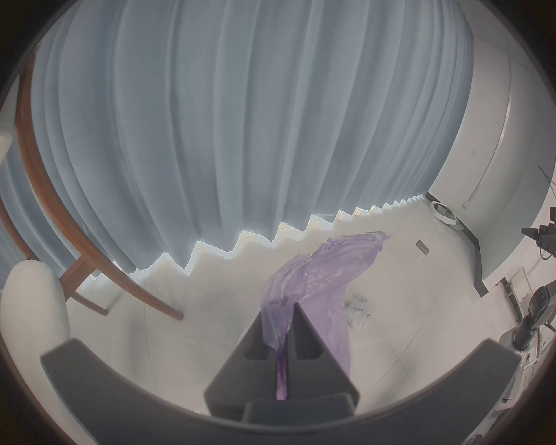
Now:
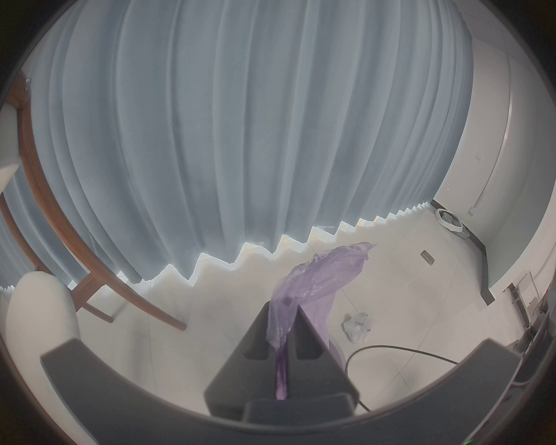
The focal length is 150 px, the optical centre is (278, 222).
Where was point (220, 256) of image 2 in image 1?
[217, 244]
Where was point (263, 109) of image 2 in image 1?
[265, 90]
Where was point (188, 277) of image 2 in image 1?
[183, 266]
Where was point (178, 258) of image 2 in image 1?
[174, 246]
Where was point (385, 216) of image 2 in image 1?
[381, 206]
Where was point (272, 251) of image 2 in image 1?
[270, 239]
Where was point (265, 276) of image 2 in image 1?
[263, 264]
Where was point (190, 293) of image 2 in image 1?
[186, 282]
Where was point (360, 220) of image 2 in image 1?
[357, 209]
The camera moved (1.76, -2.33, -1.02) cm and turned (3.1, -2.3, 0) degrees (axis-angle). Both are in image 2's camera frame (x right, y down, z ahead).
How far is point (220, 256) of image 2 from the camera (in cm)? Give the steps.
Match in image 1: (217, 244)
Lens distortion: small
Without the rotation = (217, 244) rotated by (-3.1, 2.3, 0) degrees = (223, 252)
Parallax in y = 252 - 256 = -4 px, too small to triangulate
Estimated depth: about 60.7 cm
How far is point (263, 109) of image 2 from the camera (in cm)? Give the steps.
Match in image 1: (265, 90)
Lens distortion: too large to triangulate
Estimated depth: about 33.6 cm
